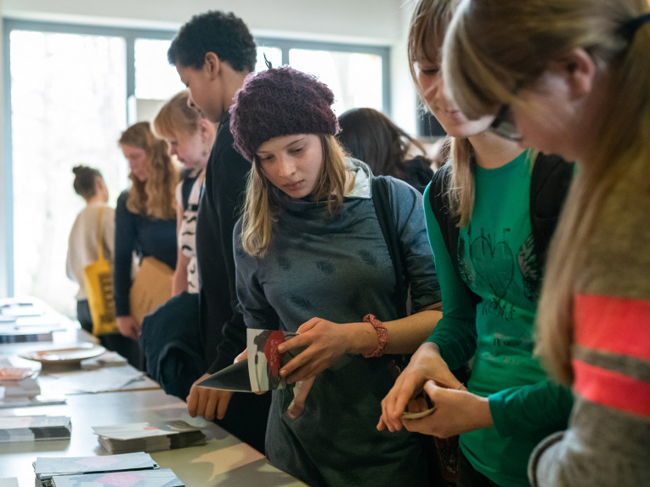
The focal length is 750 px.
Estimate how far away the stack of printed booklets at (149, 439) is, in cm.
157.3
